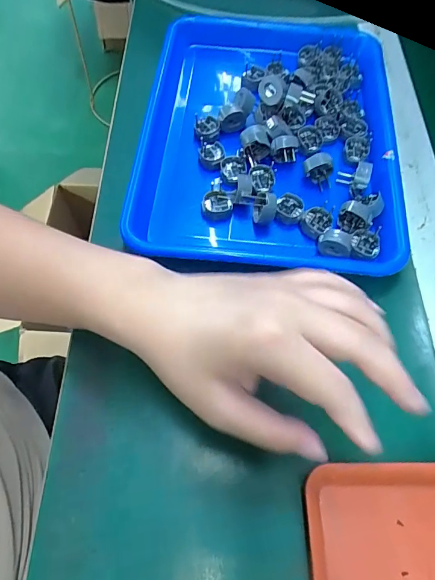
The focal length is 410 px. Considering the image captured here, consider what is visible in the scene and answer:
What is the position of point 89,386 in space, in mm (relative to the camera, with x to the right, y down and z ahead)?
(-94, 71, 297)

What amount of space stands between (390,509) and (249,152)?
12.80 inches

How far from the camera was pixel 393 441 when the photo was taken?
29.3 cm

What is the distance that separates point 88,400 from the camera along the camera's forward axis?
0.973 feet

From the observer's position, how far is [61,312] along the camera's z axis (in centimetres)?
29.1

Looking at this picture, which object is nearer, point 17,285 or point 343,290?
point 343,290

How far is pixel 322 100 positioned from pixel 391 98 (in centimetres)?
8.3

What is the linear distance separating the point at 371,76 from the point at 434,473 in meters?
0.418

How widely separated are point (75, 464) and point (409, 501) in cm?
23.3

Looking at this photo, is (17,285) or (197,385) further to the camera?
(17,285)

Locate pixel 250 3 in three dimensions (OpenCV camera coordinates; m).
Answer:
(0.055, -0.478, 0.677)

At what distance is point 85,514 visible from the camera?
28.0cm

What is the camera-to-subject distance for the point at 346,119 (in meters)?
0.433

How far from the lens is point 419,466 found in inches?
10.76

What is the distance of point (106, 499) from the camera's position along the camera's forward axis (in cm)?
28.5

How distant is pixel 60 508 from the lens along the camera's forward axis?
0.278 meters

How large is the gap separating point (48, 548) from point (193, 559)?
9.7cm

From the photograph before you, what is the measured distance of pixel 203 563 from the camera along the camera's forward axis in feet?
0.898

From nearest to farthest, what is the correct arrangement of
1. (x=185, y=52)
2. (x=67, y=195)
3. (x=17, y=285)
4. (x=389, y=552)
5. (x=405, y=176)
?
(x=389, y=552), (x=17, y=285), (x=405, y=176), (x=185, y=52), (x=67, y=195)

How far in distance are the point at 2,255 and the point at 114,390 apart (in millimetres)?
129

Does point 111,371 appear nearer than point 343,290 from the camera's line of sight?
No

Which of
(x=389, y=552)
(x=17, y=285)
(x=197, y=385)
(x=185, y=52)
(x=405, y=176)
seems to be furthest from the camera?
(x=185, y=52)

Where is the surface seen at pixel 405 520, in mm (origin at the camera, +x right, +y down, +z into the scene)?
(126, 155, 273)
